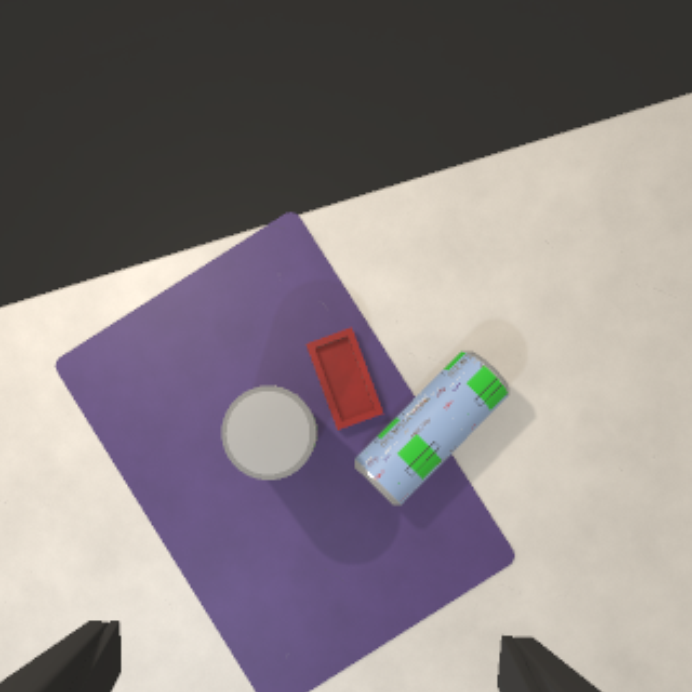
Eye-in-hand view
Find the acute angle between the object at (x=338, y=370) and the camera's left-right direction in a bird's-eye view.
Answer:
70 degrees
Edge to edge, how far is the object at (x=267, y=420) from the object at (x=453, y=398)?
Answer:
3 centimeters
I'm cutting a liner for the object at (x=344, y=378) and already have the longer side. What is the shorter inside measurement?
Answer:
3 centimeters
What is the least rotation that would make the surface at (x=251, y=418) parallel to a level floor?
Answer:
0 degrees
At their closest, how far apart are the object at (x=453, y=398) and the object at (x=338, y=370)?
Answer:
1 centimeter
